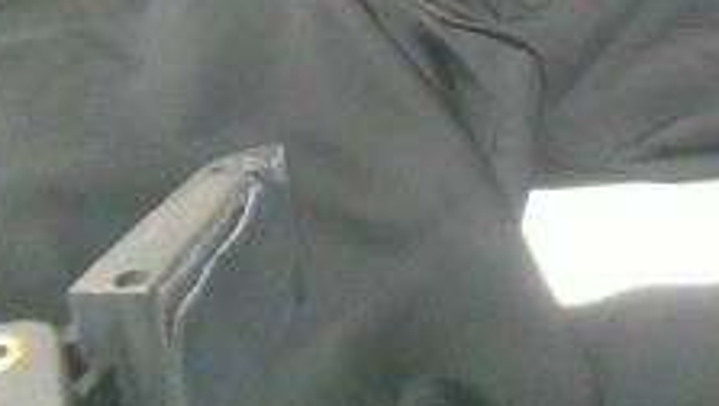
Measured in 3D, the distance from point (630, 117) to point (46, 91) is one hundred sixty-four millimetres.
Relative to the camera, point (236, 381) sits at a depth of eighty-six millimetres.
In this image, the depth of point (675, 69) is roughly two hundred eleven millimetres.
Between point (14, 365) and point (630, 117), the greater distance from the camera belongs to point (630, 117).
